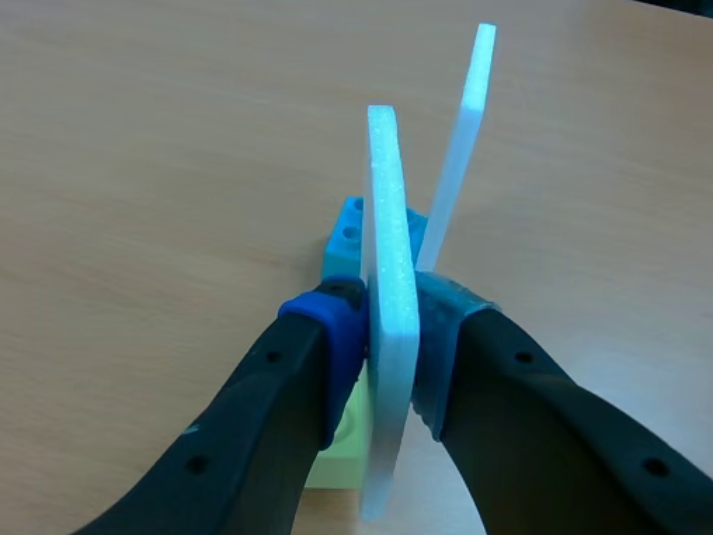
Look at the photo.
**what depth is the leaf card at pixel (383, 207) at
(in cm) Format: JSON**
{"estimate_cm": 11.1}

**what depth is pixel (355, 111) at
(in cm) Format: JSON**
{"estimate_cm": 28.6}

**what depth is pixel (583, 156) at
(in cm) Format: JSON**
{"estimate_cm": 29.3}

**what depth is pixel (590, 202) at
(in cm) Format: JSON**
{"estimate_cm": 26.8}

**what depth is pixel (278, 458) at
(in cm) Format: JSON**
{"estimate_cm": 8.0}

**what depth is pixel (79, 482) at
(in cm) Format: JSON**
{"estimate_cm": 15.0}

